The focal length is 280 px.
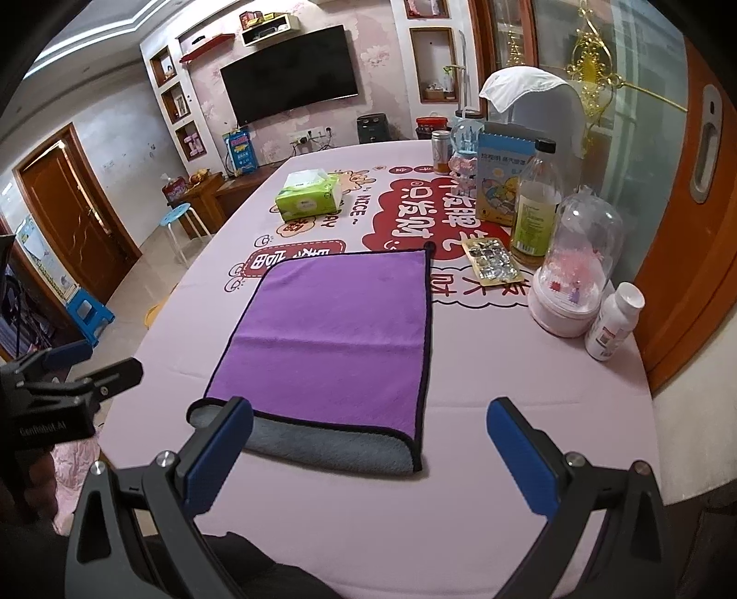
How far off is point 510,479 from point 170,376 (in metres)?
0.507

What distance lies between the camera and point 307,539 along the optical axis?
217mm

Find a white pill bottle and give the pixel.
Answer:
(613, 323)

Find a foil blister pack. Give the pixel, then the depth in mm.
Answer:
(493, 261), 409 mm

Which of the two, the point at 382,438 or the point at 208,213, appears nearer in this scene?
the point at 382,438

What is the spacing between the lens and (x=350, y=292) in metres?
0.418

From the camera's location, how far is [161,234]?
2.799 metres

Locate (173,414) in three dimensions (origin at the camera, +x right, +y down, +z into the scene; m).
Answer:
(-0.299, 0.149, 0.333)

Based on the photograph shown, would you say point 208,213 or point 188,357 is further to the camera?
point 208,213

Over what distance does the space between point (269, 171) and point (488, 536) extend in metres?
2.595

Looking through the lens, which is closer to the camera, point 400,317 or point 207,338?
point 400,317

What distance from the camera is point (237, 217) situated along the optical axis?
0.698 m

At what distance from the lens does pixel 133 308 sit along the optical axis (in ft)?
6.271

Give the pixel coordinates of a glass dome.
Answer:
[576,272]

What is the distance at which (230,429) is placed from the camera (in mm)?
87

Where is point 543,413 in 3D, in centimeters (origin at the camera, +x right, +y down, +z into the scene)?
(19.5, 10.8, 26.0)

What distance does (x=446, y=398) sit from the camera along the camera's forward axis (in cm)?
29.8

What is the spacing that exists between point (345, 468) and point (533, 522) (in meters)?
0.206

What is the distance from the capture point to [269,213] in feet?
2.199

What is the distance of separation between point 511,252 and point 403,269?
0.185 meters
